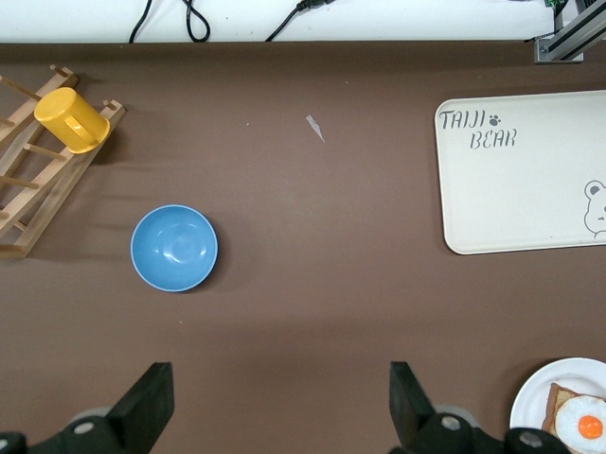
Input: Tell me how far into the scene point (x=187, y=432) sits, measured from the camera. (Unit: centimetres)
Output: 60.2 cm
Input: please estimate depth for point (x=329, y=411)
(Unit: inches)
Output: 23.8 in
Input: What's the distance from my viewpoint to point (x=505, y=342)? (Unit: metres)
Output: 0.613 m
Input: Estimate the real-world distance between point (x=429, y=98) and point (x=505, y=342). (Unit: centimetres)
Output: 43.4 cm
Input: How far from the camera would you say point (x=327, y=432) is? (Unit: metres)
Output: 0.604 m
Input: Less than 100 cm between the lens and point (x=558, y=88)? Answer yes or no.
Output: Yes
